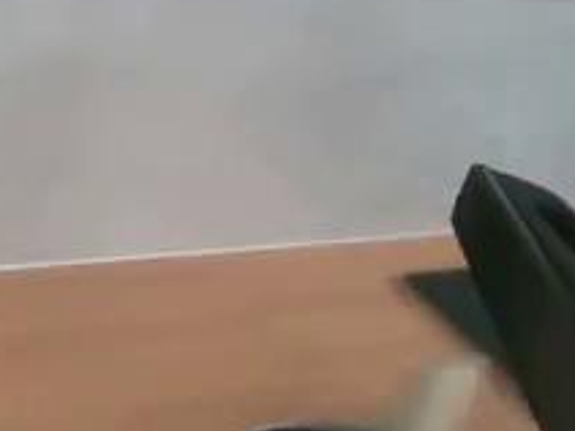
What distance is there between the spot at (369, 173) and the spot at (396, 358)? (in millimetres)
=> Close to 269mm.
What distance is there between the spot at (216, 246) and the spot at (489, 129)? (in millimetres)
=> Close to 364mm.
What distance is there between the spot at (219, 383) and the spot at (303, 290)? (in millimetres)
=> Close to 219mm.
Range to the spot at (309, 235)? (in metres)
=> It's roughly 1.095m from the lens.
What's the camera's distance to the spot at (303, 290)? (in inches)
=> Approximately 38.5in.
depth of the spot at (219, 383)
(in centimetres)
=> The camera is 78.3cm from the spot at (219, 383).
